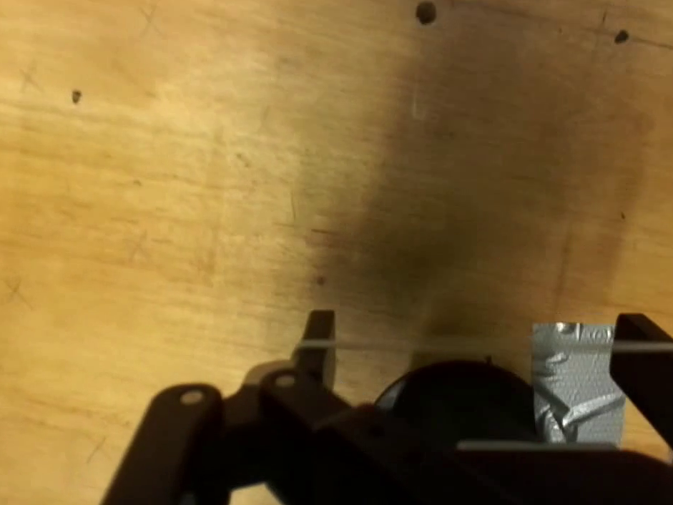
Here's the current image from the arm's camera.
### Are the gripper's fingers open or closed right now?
The gripper is open, with a wide gap between its fingers.

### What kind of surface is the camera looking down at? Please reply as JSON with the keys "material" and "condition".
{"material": "wood", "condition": "worn, with scratches and small dark holes"}

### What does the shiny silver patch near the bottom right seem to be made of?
It looks like a piece of silver duct tape.

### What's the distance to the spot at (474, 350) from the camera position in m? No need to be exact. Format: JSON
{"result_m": 0.26}

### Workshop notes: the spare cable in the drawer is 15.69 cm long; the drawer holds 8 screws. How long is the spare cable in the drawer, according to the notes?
15.69 cm

